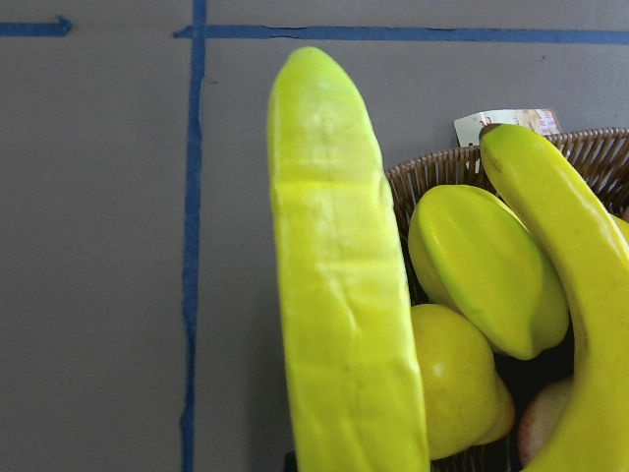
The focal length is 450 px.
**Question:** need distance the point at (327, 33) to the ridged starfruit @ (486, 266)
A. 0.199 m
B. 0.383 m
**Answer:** A.

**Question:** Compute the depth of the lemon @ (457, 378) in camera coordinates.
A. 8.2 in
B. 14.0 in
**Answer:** A.

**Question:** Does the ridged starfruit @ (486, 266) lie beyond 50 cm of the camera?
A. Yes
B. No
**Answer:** B.

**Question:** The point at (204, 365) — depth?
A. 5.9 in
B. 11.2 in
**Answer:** B.

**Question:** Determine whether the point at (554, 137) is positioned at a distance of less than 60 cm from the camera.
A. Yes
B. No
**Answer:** A.

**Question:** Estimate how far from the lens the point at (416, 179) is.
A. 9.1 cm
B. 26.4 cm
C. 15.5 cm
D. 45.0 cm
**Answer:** B.

